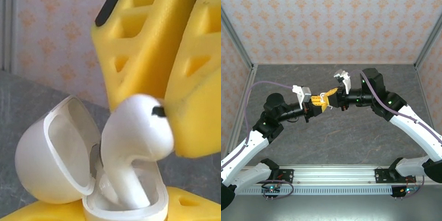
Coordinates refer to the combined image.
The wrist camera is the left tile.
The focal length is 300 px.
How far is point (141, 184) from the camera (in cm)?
7.6
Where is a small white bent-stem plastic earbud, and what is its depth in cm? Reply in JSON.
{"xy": [137, 137], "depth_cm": 6.0}
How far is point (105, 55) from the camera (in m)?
0.09
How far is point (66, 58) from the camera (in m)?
0.85
